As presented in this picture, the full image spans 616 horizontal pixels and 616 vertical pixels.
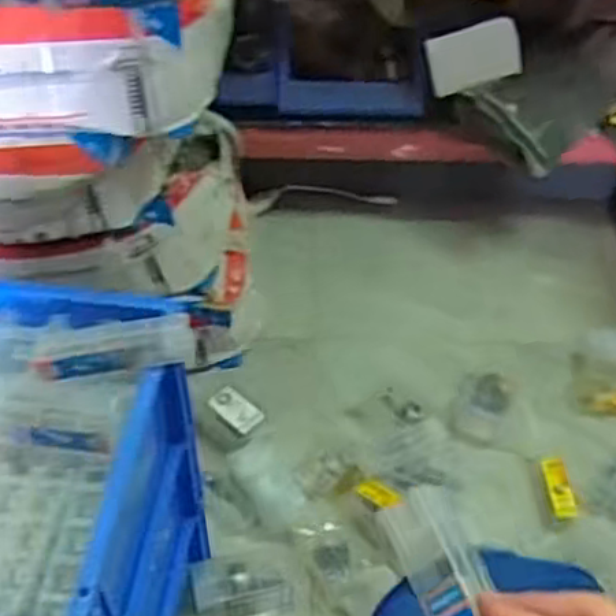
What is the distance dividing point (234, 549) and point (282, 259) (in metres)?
0.422

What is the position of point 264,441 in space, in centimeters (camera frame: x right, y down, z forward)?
(-5.0, 15.5, 104.2)

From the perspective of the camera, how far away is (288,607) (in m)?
0.941

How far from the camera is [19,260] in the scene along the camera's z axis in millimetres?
995

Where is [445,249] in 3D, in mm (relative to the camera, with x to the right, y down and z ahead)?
(197, -83, 1263)

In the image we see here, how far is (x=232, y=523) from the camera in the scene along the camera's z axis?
102.1 cm

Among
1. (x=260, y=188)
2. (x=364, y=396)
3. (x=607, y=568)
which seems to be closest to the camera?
(x=607, y=568)

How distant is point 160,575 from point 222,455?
269mm

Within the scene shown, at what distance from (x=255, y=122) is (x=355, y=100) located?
0.144 m

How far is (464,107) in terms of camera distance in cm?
117.2

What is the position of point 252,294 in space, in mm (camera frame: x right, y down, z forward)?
(-75, -18, 1208)

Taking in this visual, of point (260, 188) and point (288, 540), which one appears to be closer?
point (288, 540)

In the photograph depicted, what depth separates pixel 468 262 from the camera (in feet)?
4.108

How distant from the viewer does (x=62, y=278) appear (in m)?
1.004

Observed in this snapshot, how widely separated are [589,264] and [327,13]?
0.509 metres

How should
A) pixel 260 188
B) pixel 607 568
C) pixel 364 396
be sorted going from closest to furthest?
pixel 607 568 < pixel 364 396 < pixel 260 188

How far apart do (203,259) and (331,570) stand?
1.272ft

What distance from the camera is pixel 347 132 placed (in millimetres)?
1246

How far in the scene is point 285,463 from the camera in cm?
102.2

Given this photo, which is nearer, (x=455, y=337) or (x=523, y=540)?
(x=523, y=540)

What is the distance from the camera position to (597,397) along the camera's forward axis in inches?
43.05

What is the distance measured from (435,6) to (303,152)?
0.274 metres

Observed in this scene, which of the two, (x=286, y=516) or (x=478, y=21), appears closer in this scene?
(x=286, y=516)
